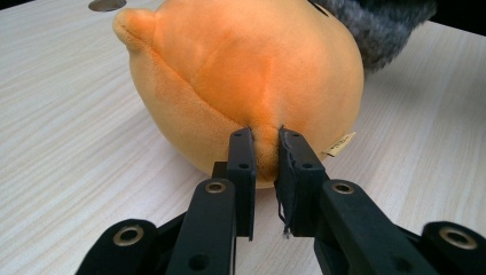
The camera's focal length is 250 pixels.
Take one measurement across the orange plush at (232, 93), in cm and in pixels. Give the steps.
Actual size ≈ 11.5 cm
Endpoints: (140, 93), (360, 93)
Apparent size = 360 - 140 = 220 px
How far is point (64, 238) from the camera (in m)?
0.14
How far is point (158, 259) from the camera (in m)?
0.06
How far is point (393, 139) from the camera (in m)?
0.20
